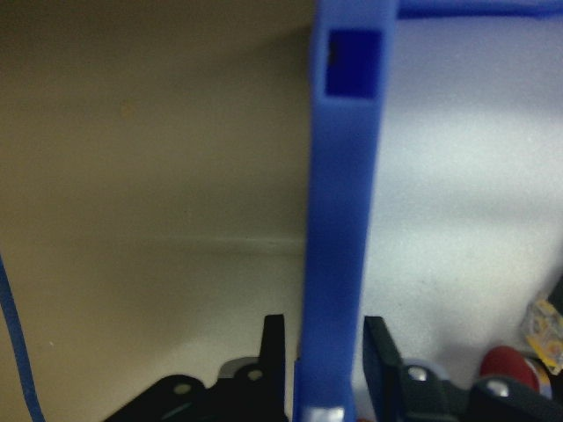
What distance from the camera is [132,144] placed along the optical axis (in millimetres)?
191

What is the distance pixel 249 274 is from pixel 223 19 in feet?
0.403

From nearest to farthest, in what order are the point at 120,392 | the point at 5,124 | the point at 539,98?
the point at 539,98 → the point at 5,124 → the point at 120,392

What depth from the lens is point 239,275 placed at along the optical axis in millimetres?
216

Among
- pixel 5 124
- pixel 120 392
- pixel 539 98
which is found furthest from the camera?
pixel 120 392

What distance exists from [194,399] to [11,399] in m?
0.238

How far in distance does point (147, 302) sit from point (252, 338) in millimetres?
62

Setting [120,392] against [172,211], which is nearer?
[172,211]

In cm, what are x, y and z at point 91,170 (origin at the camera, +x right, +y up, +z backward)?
(-9.5, 2.0, -19.9)

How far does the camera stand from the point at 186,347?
236mm

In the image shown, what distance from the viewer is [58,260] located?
22.3 centimetres

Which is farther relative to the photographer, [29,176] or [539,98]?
[29,176]

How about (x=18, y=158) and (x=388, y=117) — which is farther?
(x=18, y=158)

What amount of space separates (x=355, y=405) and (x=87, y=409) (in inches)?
6.82

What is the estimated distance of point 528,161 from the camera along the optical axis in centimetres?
17.7

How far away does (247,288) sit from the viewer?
0.718 ft

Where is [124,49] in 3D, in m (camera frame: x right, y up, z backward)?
(-0.070, 0.070, -0.177)

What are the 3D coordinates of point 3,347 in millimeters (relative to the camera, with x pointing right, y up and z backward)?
(-174, -84, -250)

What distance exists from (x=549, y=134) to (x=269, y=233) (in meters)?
0.132

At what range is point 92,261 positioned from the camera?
0.221m

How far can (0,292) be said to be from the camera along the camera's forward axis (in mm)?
234

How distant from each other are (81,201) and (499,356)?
22.6cm

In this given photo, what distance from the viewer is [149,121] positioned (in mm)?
187
